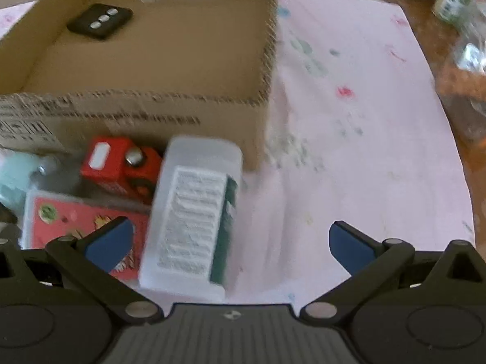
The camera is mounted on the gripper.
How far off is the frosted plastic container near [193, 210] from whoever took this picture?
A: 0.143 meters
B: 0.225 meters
A
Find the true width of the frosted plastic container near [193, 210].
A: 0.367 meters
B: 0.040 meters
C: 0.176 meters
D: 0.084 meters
B
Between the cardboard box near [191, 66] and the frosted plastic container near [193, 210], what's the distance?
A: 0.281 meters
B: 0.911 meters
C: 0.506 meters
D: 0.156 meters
D
